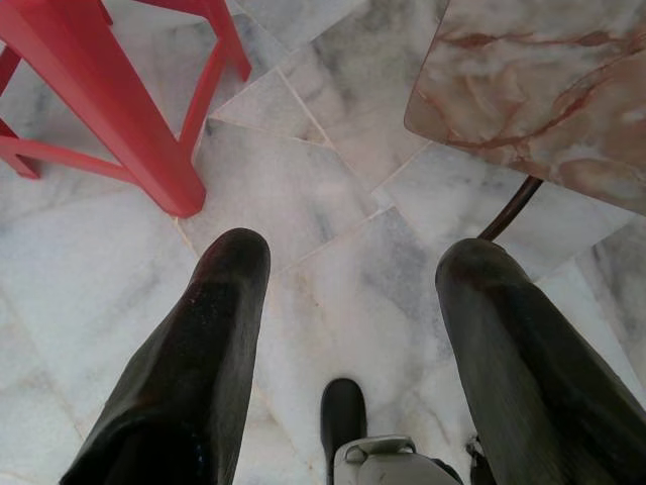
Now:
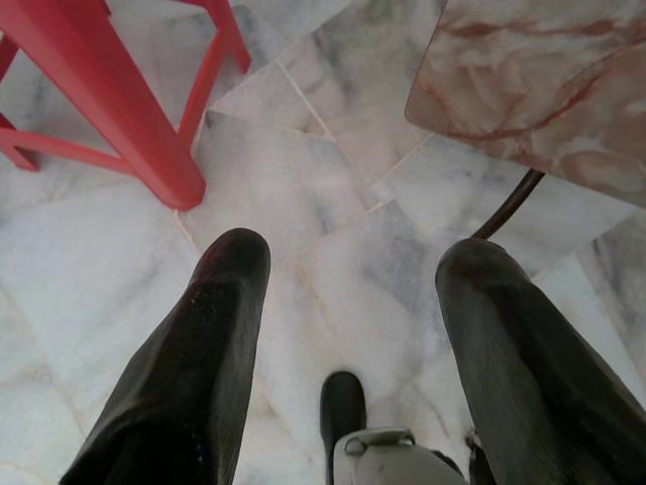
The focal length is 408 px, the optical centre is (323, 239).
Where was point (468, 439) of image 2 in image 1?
[469, 446]
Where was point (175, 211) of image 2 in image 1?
[175, 219]
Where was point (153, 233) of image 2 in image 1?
[154, 241]
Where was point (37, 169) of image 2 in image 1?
[39, 177]
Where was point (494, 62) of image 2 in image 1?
[491, 71]
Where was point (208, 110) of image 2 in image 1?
[208, 118]
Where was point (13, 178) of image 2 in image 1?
[14, 186]
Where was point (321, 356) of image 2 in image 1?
[321, 363]
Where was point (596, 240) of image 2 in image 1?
[595, 247]
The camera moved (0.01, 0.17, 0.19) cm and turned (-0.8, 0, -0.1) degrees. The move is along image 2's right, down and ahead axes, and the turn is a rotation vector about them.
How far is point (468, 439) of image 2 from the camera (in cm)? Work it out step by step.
Match in image 1: (469, 446)
Lens distortion: small
Corrected for the turn = (469, 446) rotated by (0.8, 0, 0.1) degrees = (468, 439)
Disparity in x = 468 − 468 = 0 px, too small to triangulate
Depth by eye ≈ 63.1 cm
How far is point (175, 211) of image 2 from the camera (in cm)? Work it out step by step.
Match in image 1: (175, 219)
Lens distortion: small
Corrected for the turn = (175, 219) rotated by (0.8, 0, 0.1) degrees = (175, 213)
Disparity in y = 213 − 211 = 2 px, too small to triangulate
Depth by eye ≈ 69.9 cm
